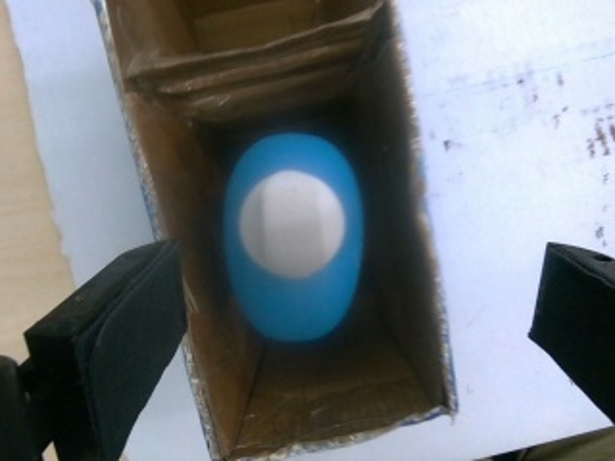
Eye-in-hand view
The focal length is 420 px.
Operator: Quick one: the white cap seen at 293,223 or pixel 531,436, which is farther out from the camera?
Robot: Pixel 531,436.
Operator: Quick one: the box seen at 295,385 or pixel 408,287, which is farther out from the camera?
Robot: The box seen at 295,385.
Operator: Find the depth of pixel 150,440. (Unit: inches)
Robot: Around 13.0 inches.
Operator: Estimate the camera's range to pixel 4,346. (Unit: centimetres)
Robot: Around 34.3 centimetres.
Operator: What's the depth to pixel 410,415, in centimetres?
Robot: Around 16.4 centimetres.
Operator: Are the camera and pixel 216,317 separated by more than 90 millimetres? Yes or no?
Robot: Yes.
